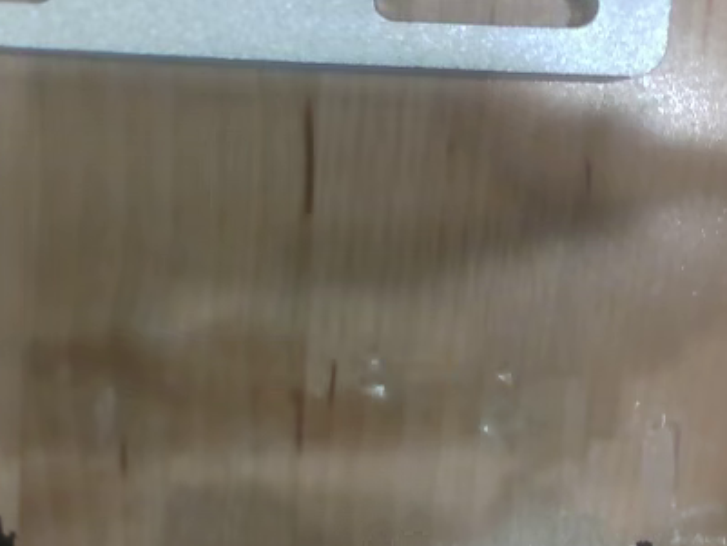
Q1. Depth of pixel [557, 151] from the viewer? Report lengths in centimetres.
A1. Approximately 16cm.

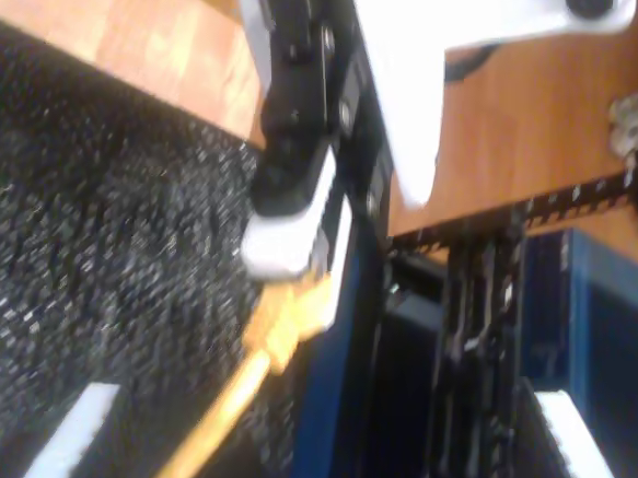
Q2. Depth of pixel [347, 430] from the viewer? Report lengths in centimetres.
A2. Approximately 64cm.

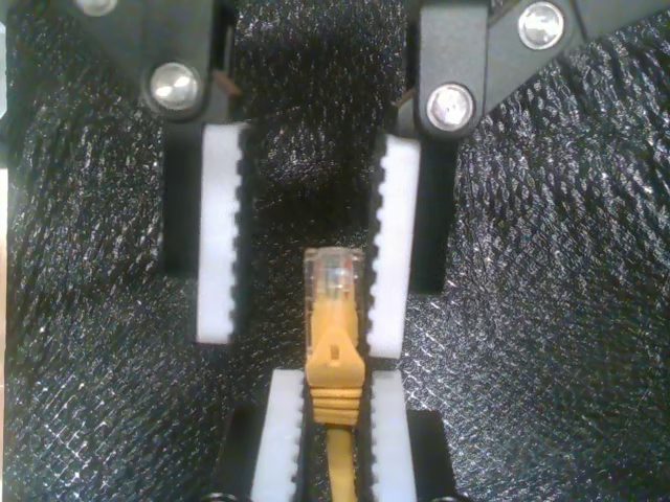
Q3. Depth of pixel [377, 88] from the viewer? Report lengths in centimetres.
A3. Approximately 42cm.

